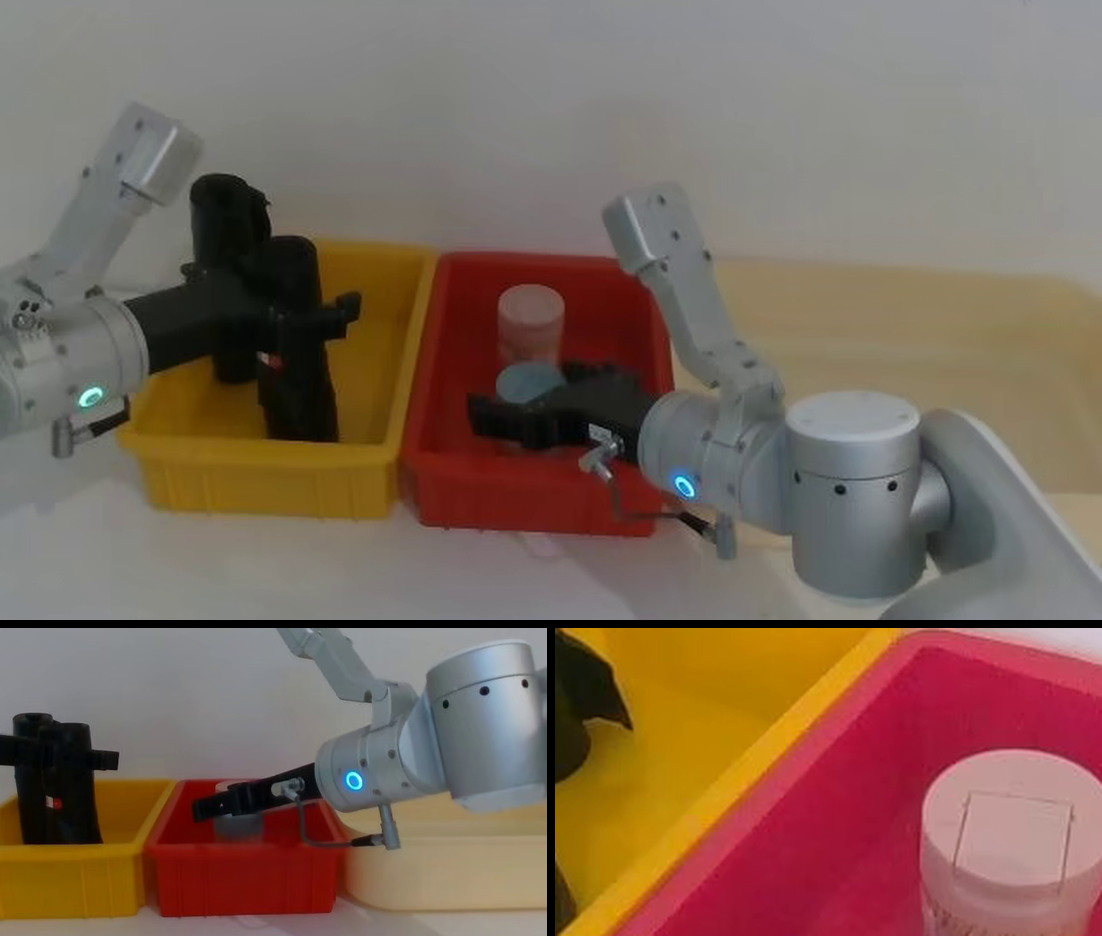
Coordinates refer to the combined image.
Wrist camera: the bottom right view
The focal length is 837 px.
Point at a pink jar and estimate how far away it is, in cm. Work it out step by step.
Pixel: (1013, 890)
Endpoints: (921, 868), (1093, 913)
Size in the image = √((1093 - 921)² + (913 - 868)²) = 178 px
Real size ≈ 4.7 cm
Distance = focal length × real size / size in the image = 837 × 4.7 / 178 = 22.1 cm
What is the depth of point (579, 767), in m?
0.374
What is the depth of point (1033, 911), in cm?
21.0
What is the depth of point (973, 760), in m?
0.231
